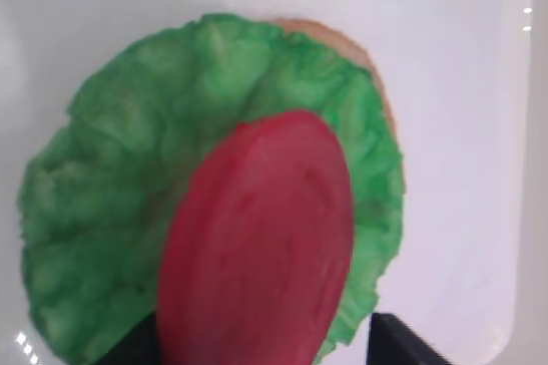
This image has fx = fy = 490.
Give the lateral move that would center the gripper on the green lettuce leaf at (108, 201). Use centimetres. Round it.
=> Best guess: 4 cm to the left.
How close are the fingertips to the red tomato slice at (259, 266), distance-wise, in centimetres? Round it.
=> roughly 2 cm
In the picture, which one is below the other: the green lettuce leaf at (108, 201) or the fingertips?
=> The fingertips appear below the green lettuce leaf at (108, 201) in the picture.
